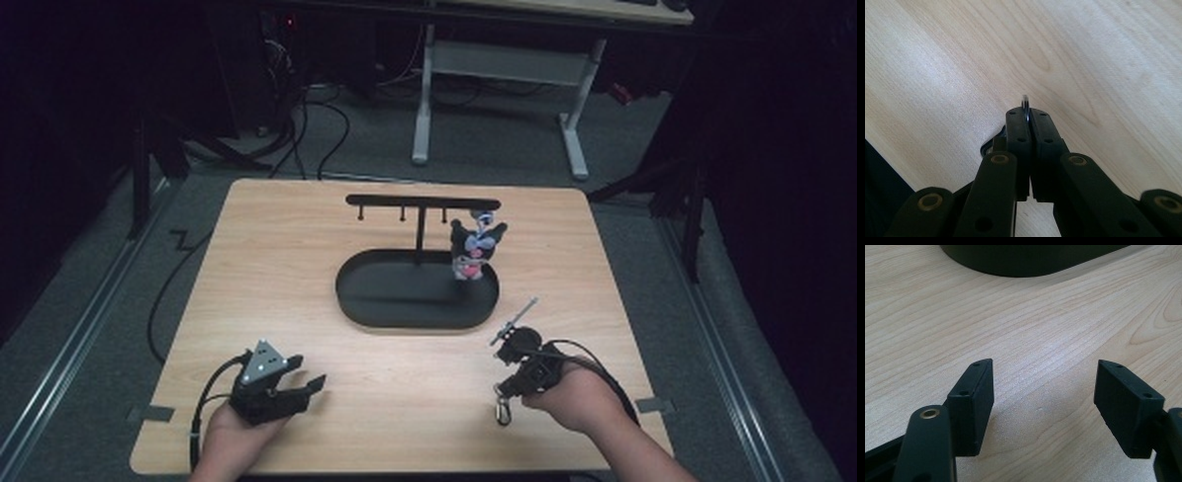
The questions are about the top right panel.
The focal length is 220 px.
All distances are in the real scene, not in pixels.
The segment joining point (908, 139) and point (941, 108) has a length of 3.7 centimeters.
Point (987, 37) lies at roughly 14.3 centimeters from the camera.
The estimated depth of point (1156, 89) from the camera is 14.1 centimeters.
